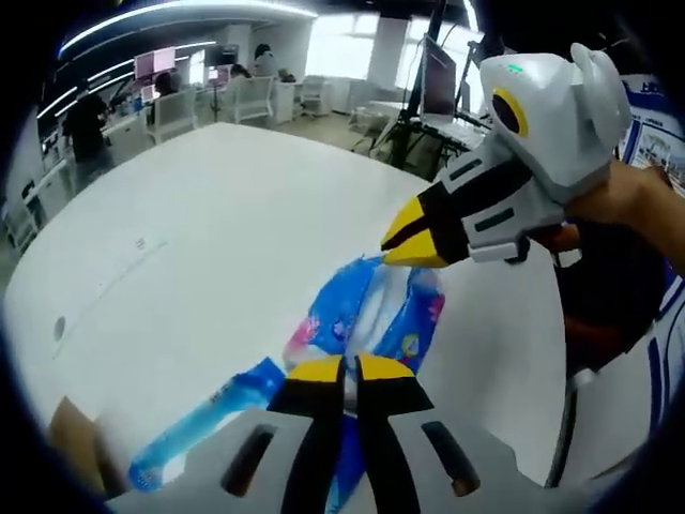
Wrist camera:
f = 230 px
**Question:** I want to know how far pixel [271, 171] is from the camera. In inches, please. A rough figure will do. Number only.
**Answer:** 16

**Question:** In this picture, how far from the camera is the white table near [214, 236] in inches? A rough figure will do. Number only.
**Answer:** 10

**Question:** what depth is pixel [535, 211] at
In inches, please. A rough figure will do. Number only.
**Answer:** 4

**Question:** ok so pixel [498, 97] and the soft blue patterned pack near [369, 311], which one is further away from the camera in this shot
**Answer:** soft blue patterned pack near [369, 311]

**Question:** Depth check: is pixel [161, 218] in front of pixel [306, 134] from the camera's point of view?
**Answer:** yep

